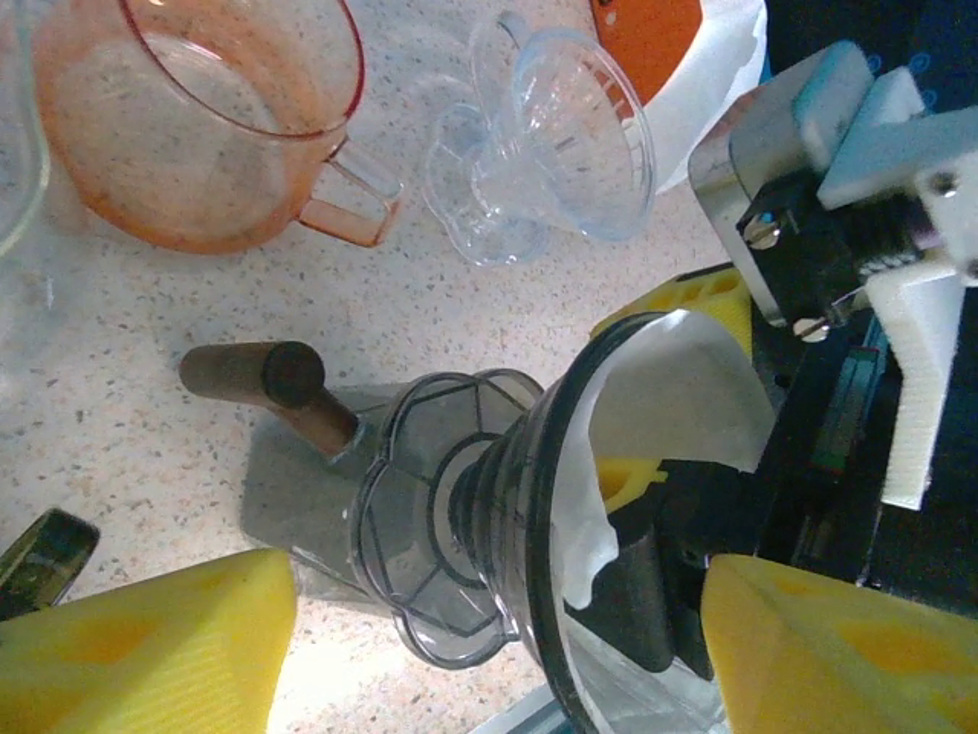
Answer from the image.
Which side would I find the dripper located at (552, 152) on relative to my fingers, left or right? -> right
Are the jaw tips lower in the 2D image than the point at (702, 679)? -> no
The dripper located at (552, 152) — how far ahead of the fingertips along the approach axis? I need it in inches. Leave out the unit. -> 11.3
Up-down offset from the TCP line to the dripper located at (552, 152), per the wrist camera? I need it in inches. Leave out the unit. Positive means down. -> -1.1
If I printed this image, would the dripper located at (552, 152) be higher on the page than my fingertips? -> yes
